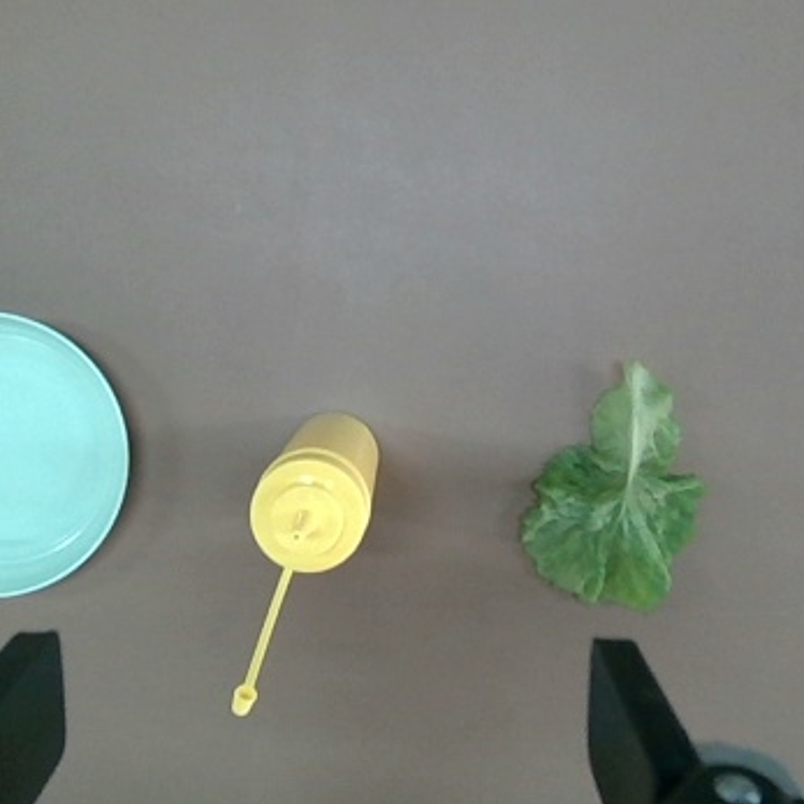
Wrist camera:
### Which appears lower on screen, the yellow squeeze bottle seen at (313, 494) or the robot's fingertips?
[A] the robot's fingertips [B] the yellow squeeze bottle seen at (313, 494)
A

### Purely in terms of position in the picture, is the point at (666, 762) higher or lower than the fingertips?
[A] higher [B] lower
B

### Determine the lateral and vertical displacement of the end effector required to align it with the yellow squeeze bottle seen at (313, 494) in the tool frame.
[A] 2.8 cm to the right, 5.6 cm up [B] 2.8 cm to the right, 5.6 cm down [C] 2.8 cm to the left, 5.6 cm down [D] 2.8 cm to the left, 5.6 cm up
C

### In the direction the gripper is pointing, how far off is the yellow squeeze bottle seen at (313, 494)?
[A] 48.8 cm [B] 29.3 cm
B

